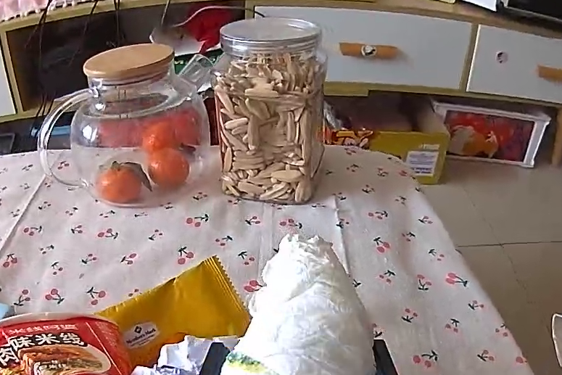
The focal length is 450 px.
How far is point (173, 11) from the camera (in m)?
0.81
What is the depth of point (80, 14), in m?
0.74
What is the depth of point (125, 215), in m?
0.38
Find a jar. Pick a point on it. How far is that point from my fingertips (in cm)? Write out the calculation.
Where the fingertips would meet: pixel (297, 363), depth ≈ 13.1 cm
Jar: pixel (272, 66), depth ≈ 32.8 cm
Forward = object depth − fingertip depth = 32.8 − 13.1 = 19.7 cm
Right of the fingertips ≈ -2.0 cm
Down from the fingertips ≈ -17.5 cm
Distance = √(forward² + right² + down²) = √(19.7² + (-2.0)² + (-17.5)²) = 26.4 cm
